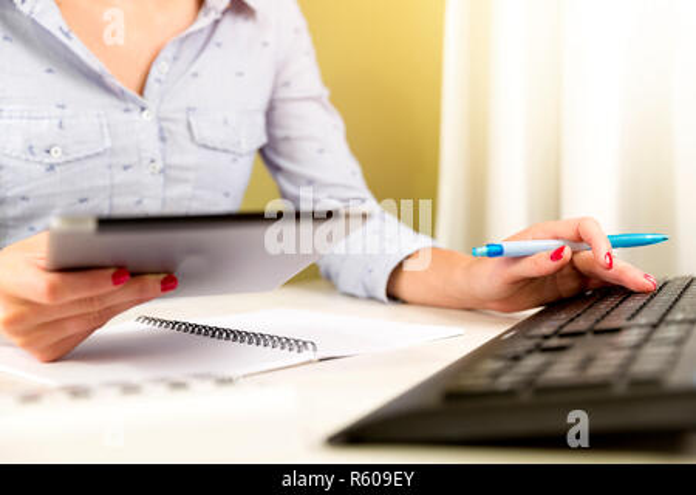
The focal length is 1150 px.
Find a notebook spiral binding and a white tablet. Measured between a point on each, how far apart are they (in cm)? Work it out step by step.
Notebook spiral binding: at (232, 334), depth ≈ 82.3 cm
White tablet: at (203, 248), depth ≈ 69.5 cm
Difference in the image plane ≈ 6.3 cm
Depth difference = 82.3 - 69.5 = 12.8 cm
Distance = √(difference in the image plane² + depth difference²) = √(6.3² + 12.8²) = 14.3 cm
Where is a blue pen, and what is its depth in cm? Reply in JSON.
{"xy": [557, 243], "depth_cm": 89.4}
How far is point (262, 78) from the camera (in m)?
1.195
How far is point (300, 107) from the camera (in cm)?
124.5
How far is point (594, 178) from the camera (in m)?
1.151
